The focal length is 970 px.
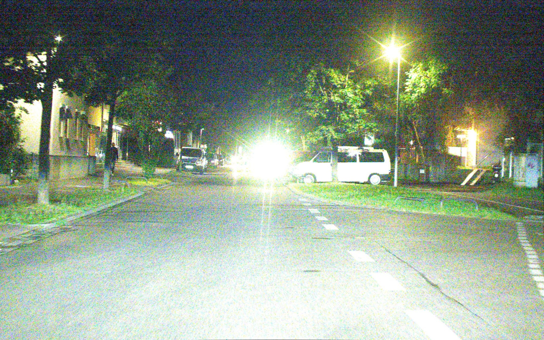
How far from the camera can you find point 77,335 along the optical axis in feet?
26.5

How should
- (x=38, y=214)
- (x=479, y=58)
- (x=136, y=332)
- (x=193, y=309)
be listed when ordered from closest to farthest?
(x=136, y=332)
(x=193, y=309)
(x=38, y=214)
(x=479, y=58)

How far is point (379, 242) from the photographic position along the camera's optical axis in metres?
17.0

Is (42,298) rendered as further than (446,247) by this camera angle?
No

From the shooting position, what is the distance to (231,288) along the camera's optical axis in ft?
36.1

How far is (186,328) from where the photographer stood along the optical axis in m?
8.52

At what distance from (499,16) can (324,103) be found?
11.0m

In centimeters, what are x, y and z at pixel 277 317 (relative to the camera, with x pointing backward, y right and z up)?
(-906, 7, -140)

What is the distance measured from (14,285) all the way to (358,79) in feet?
119

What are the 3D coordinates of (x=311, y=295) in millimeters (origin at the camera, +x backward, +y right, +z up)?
(-10485, 442, -1389)

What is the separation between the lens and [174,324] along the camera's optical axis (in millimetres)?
8672

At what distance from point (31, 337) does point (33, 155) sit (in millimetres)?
34383

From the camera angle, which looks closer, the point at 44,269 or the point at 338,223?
the point at 44,269

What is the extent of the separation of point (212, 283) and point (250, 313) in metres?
2.03

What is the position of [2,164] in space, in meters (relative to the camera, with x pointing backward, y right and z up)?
(-34.29, -9.47, 0.07)

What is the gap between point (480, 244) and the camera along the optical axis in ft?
55.2

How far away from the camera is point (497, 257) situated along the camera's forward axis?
14.7 m

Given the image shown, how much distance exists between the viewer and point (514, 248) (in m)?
16.2

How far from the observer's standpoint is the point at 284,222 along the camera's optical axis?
69.9 ft

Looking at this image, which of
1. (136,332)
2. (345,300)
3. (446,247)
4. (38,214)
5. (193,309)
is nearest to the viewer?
(136,332)

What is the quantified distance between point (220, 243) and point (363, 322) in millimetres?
7796

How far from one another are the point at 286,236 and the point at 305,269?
5.25m
